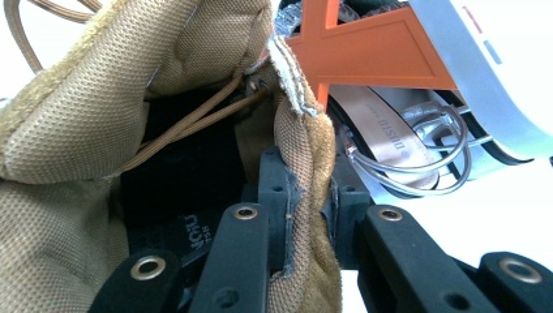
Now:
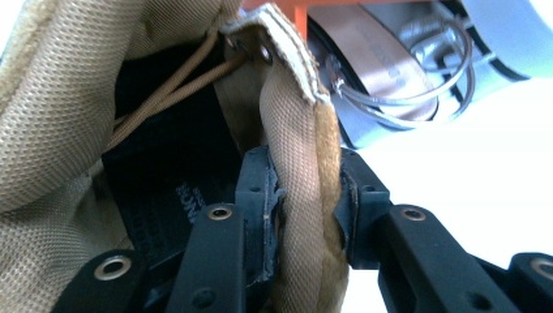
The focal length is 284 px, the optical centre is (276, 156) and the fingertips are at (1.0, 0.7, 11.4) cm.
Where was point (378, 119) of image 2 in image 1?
[386, 183]
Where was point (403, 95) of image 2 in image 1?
[408, 165]
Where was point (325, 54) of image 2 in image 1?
[339, 124]
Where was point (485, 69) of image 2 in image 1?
[480, 151]
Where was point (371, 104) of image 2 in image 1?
[379, 170]
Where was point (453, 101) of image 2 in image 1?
[451, 176]
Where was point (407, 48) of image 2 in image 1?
[410, 126]
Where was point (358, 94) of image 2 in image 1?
[367, 160]
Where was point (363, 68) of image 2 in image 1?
[372, 138]
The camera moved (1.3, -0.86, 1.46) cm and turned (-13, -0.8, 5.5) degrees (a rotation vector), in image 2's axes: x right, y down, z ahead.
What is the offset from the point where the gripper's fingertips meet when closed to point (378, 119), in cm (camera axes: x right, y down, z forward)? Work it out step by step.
In image 1: (386, 183)
Lens distortion: small, but the parallax is too slight for a reliable depth
Depth ≈ 17.1 cm
Right of the camera = (x - centre x) × depth / focal length = (378 - 276) × 17.1 / 284 = 6.1 cm
Down from the camera = (y - centre y) × depth / focal length = (119 - 156) × 17.1 / 284 = -2.2 cm
From the fingertips = (right, down, depth) - fingertips = (6.1, -2.2, 17.1) - (1.0, 0.7, 11.4) = (5.1, -2.9, 5.7) cm
If I closed now, would that point be between the fingertips? no
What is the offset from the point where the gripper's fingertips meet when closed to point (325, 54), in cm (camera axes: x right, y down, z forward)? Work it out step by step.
In image 1: (339, 124)
Lens distortion: small
With the camera's turn undone = (339, 124) rotated by (13, 0.8, -5.5) degrees = (340, 49)
Parallax in x = 340 - 325 = 15 px
Pixels from centre = 340 - 276 = 64 px
Depth = (focal length × move right - pixels from centre × move ahead) / parallax = (284 × 1.3 - 64 × 1.46) / 15 = (369.2 - 93.44) / 15 = 275.76 / 15 = 18.4 cm
Right of the camera = (x - centre x) × depth / focal length = (325 - 276) × 18.4 / 284 = 3.2 cm
Down from the camera = (y - centre y) × depth / focal length = (54 - 156) × 18.4 / 284 = -6.6 cm
From the fingertips = (right, down, depth) - fingertips = (3.2, -6.6, 18.4) - (1.0, 0.7, 11.4) = (2.2, -7.3, 7.0) cm
If I closed now, would that point be between the fingertips? no
